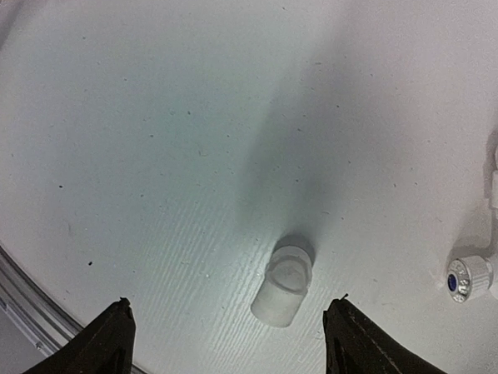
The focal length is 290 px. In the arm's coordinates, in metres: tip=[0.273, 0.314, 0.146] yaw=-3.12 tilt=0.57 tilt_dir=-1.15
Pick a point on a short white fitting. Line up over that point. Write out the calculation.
Short white fitting: pixel (283, 295)
Where the gripper would land: (275, 244)
Error right in the image: about 0.011 m
Error up in the image: about -0.025 m
Image right, in the arm's axes = (cos(yaw), sin(yaw)) = (cos(-3.12), sin(-3.12)) = (-1.000, -0.022)
Image up, in the arm's axes = (-sin(yaw), cos(yaw)) = (0.022, -1.000)
Move = error right * image right + error up * image up = 0.011 * (-1.000, -0.022) + (-0.025) * (0.022, -1.000) = (-0.012, 0.025) m
New position = tip + move = (0.273, 0.314) + (-0.012, 0.025) = (0.261, 0.339) m
Distance to move = sqrt((-0.012)^2 + 0.025^2) = 0.028 m
Lined up before the move (within 0.02 m)? 0.028 >= 0.02, so no
